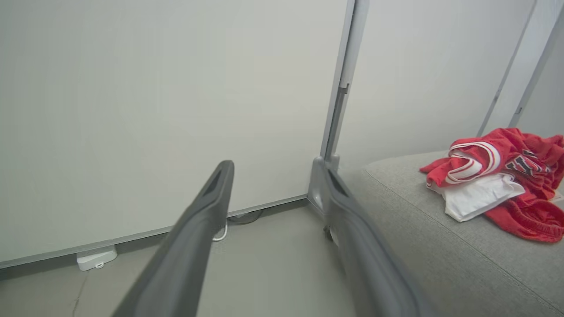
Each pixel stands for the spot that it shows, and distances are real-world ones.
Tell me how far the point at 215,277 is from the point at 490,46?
146.4 centimetres

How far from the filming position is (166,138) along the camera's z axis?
0.539m

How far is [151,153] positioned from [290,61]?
1.443ft

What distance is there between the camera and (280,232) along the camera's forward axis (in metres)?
0.770

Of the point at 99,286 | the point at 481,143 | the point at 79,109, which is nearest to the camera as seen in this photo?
the point at 481,143

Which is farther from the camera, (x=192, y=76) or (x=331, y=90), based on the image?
(x=331, y=90)

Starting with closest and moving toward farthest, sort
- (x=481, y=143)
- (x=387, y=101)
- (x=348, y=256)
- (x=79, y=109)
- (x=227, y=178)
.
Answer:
(x=348, y=256) → (x=227, y=178) → (x=481, y=143) → (x=79, y=109) → (x=387, y=101)

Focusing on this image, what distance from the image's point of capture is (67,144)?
44.9 centimetres

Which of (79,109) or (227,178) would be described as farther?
(79,109)

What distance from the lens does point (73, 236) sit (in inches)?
20.88

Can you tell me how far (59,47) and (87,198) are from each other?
0.342 metres

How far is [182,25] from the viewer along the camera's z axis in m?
0.456

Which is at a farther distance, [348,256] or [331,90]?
[331,90]

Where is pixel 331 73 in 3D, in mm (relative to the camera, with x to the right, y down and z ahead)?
(153, -245, 672)

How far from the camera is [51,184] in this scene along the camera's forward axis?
0.464 m

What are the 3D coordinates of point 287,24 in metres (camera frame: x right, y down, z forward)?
(0.013, -0.330, 0.552)

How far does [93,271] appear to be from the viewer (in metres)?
0.568

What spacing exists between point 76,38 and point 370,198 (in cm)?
68.0

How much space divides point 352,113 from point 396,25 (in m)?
0.314

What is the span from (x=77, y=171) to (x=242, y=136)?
0.397 meters

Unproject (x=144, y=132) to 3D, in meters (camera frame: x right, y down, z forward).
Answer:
(-0.330, -0.046, 0.510)

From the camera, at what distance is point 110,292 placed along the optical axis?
0.526 meters

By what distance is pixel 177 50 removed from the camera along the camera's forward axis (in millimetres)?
472
